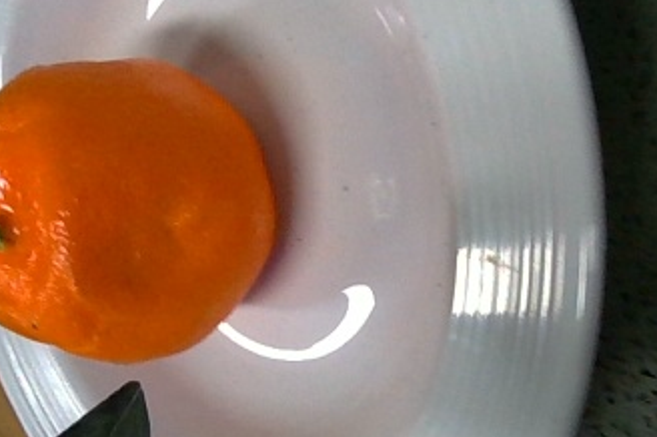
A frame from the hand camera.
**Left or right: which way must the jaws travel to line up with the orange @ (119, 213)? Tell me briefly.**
My answer: left.

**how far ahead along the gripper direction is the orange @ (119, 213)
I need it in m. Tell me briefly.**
0.064 meters from the fingertips.

